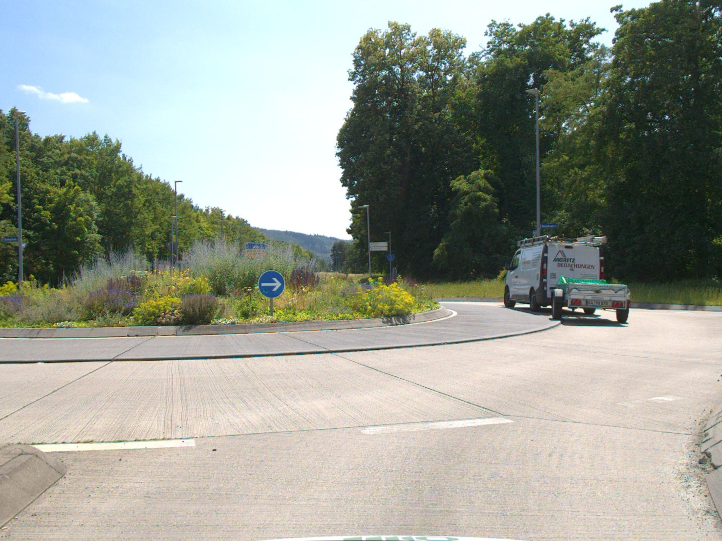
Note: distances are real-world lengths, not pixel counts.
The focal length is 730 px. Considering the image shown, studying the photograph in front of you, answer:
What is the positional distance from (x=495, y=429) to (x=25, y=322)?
471 inches

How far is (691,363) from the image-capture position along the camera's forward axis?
10.7m

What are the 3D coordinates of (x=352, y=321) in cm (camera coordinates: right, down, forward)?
(-19, 104, 1570)

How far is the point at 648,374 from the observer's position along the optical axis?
9.93m

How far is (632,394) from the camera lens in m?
8.43

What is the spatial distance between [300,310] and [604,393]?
8989 mm

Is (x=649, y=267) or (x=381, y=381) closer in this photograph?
(x=381, y=381)

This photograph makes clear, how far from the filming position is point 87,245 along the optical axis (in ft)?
211

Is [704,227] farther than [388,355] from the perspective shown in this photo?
Yes

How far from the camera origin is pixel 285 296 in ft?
59.4

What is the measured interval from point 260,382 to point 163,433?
2.81m

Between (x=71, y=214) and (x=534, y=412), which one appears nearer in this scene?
(x=534, y=412)

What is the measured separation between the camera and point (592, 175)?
44543 millimetres

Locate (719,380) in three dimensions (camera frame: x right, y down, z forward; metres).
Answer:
(4.57, 1.34, 9.28)

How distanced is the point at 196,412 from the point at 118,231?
7038 cm

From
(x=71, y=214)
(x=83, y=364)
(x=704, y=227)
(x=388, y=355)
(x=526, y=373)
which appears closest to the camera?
(x=526, y=373)

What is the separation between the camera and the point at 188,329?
1441 centimetres

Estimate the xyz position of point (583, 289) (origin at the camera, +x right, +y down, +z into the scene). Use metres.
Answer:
(5.27, 0.44, 17.23)

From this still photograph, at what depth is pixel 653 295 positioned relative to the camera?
27.6 meters

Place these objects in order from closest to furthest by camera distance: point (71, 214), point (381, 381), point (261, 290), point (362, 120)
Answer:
point (381, 381) → point (261, 290) → point (71, 214) → point (362, 120)

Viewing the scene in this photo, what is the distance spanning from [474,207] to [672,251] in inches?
732

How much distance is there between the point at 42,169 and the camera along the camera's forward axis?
64.6m

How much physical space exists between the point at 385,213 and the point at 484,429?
57.2 meters
